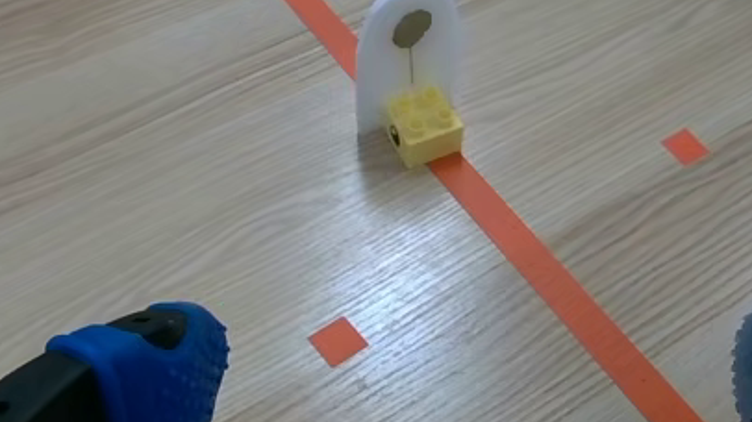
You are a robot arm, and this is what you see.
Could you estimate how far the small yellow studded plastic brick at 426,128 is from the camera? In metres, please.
Roughly 0.374 meters
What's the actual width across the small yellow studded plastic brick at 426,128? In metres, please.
Roughly 0.036 meters
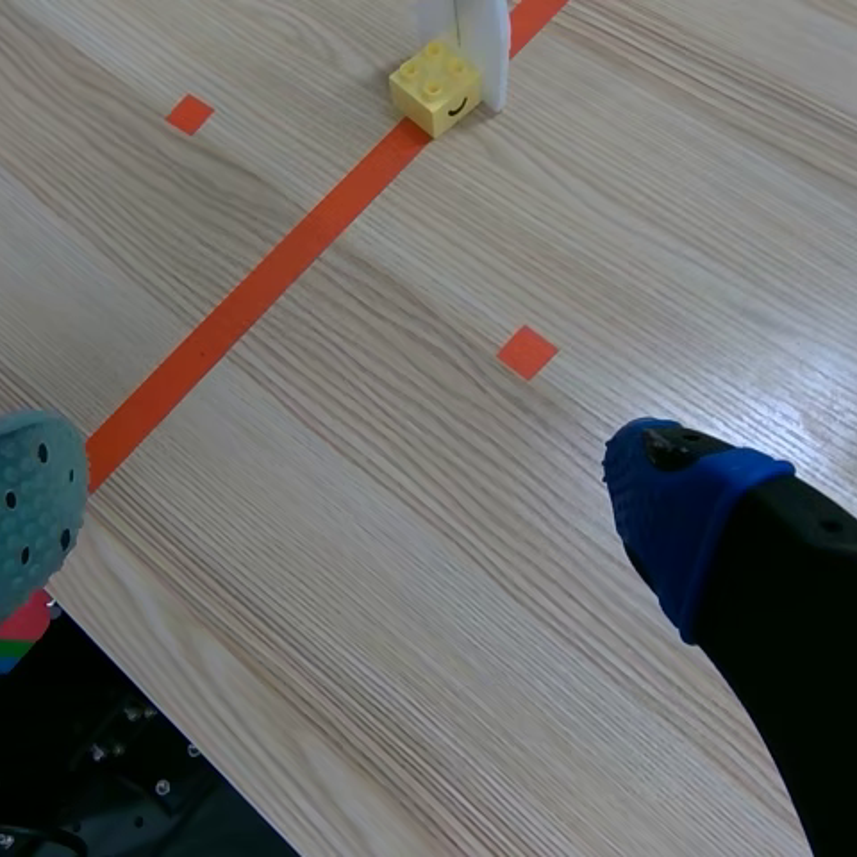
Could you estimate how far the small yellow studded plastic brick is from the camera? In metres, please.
Roughly 0.335 meters
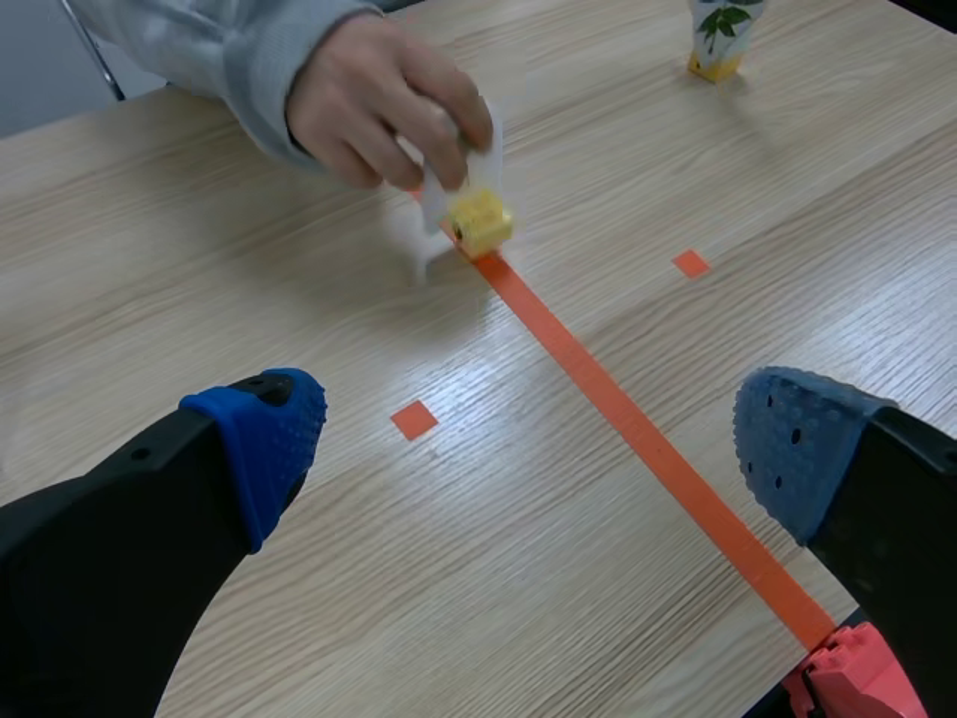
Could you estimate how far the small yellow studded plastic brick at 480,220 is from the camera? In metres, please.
Roughly 0.375 meters
